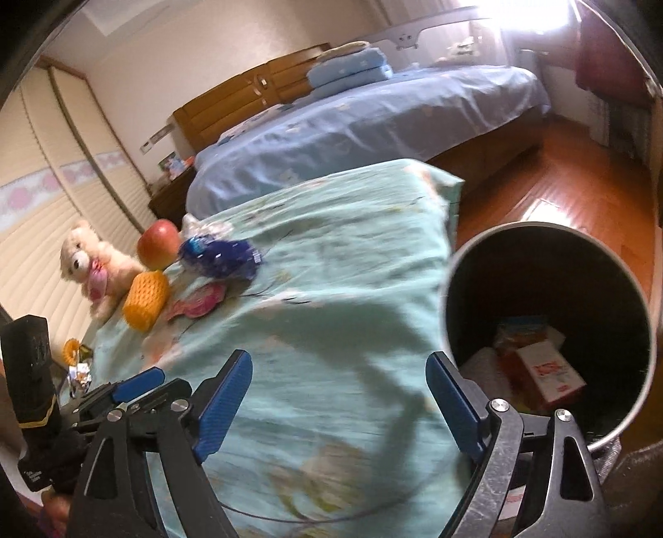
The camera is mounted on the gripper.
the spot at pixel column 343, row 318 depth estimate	6.5 inches
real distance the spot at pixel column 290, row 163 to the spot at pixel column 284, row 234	12.3 inches
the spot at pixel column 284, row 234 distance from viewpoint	11.1 inches
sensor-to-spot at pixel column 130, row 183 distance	58.5 inches
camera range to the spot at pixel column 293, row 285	8.6 inches
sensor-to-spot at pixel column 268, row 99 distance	74.8 inches
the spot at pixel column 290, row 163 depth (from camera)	20.1 inches
